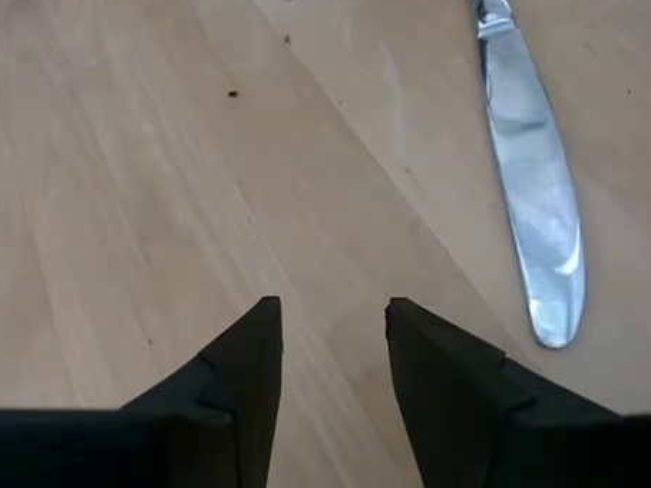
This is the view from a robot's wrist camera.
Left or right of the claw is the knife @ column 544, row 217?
right

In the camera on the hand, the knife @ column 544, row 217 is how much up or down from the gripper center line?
up 0.5 inches

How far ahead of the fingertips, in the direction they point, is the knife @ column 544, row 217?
1.2 inches

